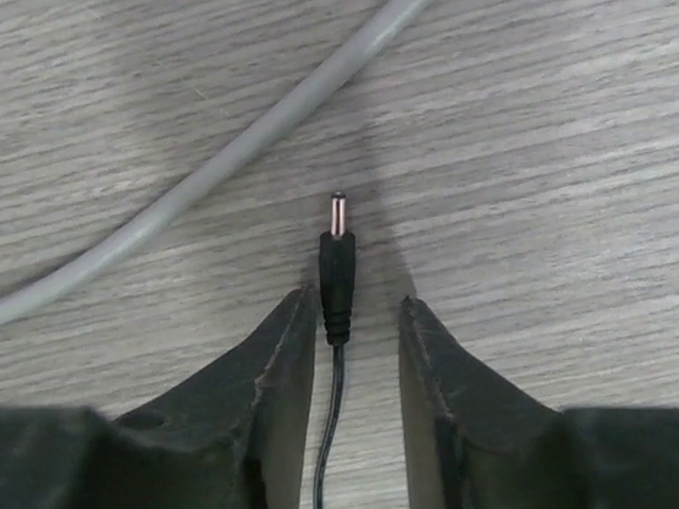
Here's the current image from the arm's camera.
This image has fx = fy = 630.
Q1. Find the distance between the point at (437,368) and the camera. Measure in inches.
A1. 3.8 inches

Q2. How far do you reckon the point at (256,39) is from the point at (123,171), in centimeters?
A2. 4.3 centimeters

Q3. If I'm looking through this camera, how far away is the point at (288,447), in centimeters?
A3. 10.2 centimeters

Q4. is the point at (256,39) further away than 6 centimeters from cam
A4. Yes

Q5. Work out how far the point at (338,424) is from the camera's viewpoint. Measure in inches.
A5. 6.5 inches

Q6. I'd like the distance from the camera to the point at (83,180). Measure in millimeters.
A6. 145 millimeters

